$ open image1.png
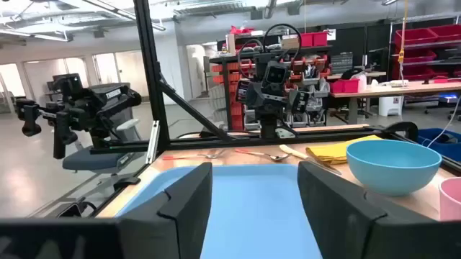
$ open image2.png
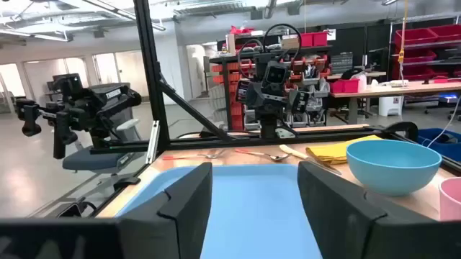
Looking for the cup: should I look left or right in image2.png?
Right.

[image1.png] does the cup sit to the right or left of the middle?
Right.

